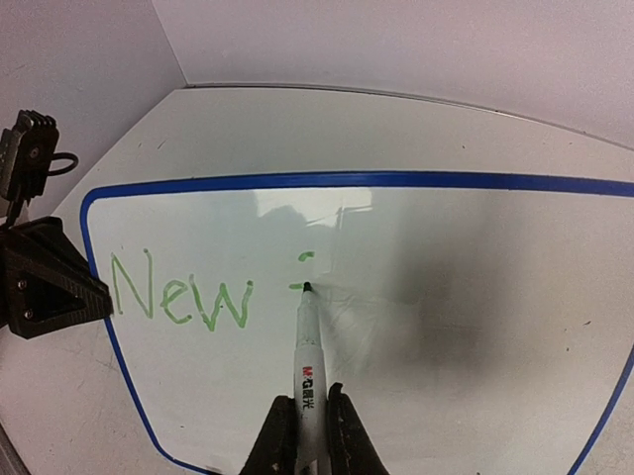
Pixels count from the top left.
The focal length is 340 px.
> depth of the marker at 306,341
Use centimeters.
10.8cm from the camera.
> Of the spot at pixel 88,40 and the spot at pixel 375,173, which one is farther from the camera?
The spot at pixel 88,40 is more distant.
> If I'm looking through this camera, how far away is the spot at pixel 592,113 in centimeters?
Estimated at 36.4cm.
